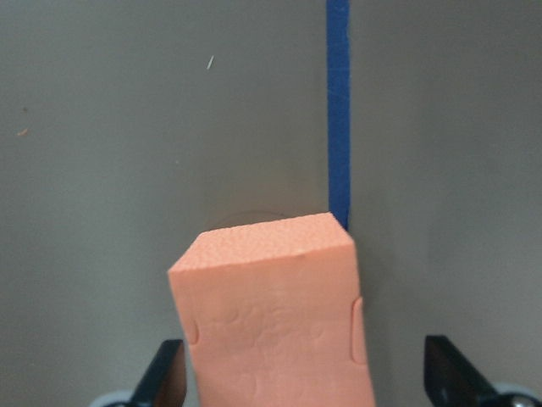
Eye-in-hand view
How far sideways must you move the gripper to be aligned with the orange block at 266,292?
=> left: 0.5 in
